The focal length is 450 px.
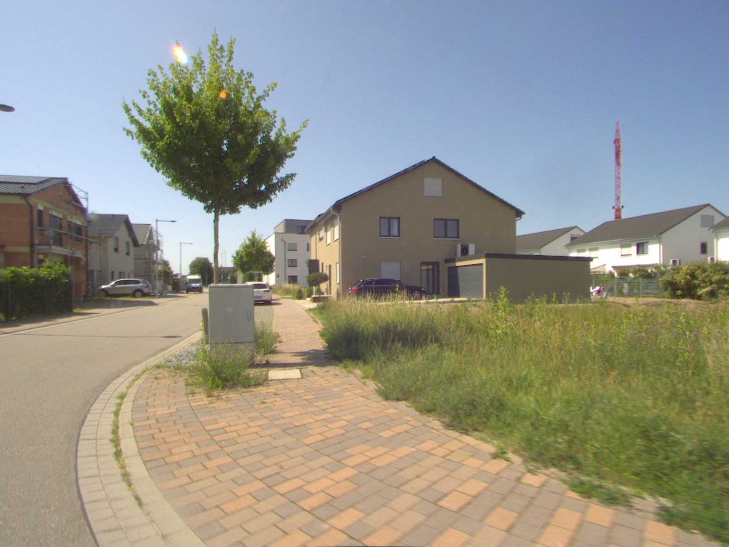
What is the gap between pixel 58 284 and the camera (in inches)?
770

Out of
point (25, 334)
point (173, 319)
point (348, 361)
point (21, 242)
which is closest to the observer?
point (348, 361)

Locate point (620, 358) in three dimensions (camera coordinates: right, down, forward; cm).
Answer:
(359, 114, 623)

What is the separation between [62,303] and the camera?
19892 mm

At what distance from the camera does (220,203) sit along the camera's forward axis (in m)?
9.45

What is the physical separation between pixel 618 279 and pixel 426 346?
35533mm

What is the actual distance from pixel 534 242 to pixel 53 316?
2597 inches

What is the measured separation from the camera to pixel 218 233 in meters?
9.44

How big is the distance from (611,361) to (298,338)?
756cm

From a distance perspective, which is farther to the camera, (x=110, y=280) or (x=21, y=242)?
(x=110, y=280)

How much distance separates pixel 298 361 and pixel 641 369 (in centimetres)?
537

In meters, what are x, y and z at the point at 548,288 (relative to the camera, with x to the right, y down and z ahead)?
(10.81, 0.87, 26.20)

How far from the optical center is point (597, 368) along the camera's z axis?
558cm

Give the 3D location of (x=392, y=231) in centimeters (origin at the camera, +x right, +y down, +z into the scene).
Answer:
(215, -298, 3340)

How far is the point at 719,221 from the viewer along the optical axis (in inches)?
1933

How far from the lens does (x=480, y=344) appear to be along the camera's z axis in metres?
7.66

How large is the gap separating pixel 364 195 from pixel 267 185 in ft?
67.4

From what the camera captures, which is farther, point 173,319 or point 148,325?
point 173,319

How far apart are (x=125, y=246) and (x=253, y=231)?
14381 millimetres

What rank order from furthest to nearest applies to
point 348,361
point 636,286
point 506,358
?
point 636,286 > point 348,361 > point 506,358

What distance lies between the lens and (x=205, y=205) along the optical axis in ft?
31.1

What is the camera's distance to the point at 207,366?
7719 mm
